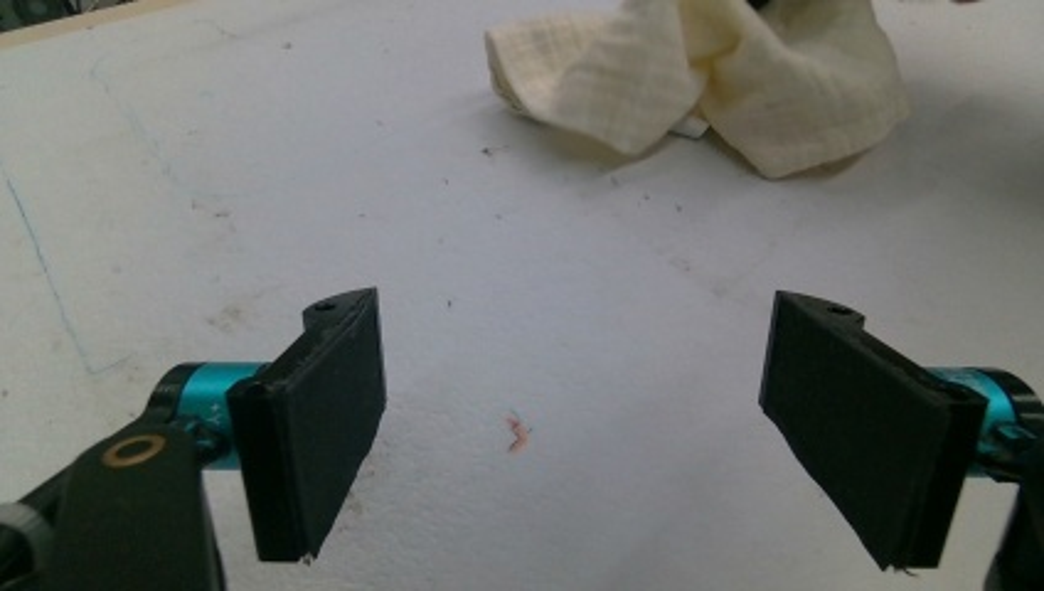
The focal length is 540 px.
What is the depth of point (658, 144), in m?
0.25
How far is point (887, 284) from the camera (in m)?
0.20
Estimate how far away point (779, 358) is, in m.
0.10
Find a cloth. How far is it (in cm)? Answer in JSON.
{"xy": [781, 70], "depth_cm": 22.3}
